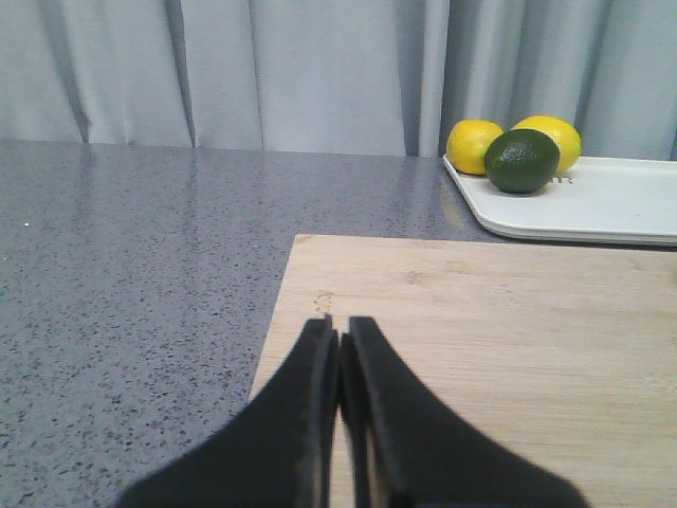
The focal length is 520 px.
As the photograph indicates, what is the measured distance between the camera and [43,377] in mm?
246

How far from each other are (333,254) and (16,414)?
0.195 m

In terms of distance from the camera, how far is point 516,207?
49.8cm

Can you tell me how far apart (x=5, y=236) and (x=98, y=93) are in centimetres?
32.0

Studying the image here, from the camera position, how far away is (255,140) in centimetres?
68.4

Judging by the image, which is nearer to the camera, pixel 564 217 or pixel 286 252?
pixel 286 252

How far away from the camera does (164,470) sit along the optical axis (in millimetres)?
63

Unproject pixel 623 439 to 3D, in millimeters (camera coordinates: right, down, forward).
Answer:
(111, 82, 204)

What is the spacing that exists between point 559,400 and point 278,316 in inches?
5.48

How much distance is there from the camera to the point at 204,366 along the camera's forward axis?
25.7 cm

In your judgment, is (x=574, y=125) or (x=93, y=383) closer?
(x=93, y=383)

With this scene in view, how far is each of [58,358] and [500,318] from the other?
0.752 ft

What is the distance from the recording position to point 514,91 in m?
0.716

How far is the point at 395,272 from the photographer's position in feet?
1.077

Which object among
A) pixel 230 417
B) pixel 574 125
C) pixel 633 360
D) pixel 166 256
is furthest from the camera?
pixel 574 125

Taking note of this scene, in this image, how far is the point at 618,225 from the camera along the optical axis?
0.461 meters

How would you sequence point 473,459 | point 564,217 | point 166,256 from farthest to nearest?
point 564,217 → point 166,256 → point 473,459

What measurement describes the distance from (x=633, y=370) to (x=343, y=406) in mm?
195

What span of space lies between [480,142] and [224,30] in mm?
329

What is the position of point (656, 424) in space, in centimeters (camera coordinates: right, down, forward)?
(12.9, 7.9, 21.2)

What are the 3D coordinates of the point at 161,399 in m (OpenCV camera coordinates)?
(-0.080, 0.076, 0.234)

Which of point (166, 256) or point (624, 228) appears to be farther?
point (624, 228)

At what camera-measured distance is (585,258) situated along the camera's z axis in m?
0.361
